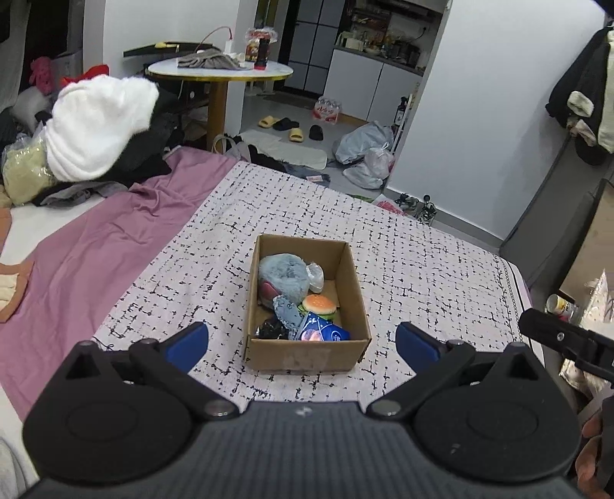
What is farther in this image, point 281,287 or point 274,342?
point 281,287

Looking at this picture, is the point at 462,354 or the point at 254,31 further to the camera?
the point at 254,31

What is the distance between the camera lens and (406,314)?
1.774 feet

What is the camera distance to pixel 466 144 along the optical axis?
1.367m

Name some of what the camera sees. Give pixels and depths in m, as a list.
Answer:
- fluffy blue-grey plush (283,273): 0.456 m
- open cardboard box (307,353): 0.353 m
- smaller blue plush (286,311): 0.416 m
- mauve sheet (116,238): 0.529 m
- burger-shaped toy (320,306): 0.448 m
- blue packet (325,334): 0.406 m

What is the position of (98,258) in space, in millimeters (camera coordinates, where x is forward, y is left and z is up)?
(476, 415, -4)

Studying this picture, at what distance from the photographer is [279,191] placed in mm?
755

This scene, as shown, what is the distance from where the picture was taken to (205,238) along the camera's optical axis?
586 millimetres

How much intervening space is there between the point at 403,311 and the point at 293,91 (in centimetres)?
333.0

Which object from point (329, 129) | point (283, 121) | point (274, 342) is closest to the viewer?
point (274, 342)

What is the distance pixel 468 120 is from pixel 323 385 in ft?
5.176

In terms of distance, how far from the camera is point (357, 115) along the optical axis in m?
2.610

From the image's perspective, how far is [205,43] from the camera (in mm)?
1263

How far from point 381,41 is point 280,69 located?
2226mm

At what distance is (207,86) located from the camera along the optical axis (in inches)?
56.96

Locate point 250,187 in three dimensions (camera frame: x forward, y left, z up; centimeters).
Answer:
(74.9, 13.9, 18.6)

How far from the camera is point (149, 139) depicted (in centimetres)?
65.8

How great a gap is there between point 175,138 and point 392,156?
1314 millimetres
